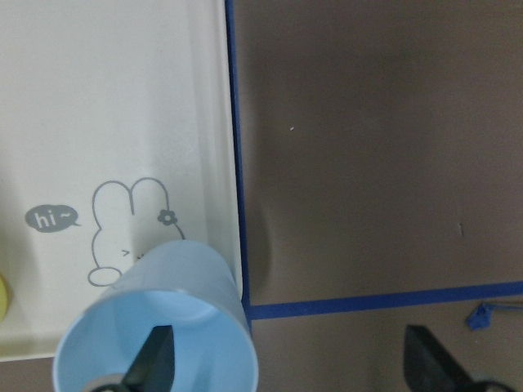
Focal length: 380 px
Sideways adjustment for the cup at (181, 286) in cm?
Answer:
left: 4.6
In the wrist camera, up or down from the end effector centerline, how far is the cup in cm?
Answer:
up: 2.1
